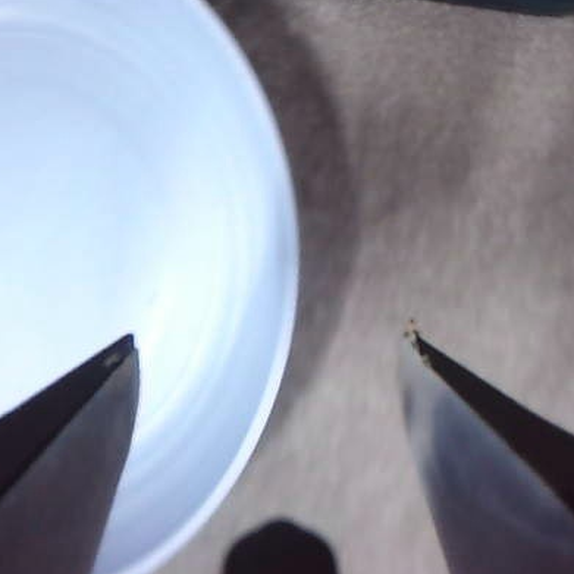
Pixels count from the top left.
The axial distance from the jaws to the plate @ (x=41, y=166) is 0.10 m.
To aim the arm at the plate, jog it 0.07 m to the left and 0.01 m up.
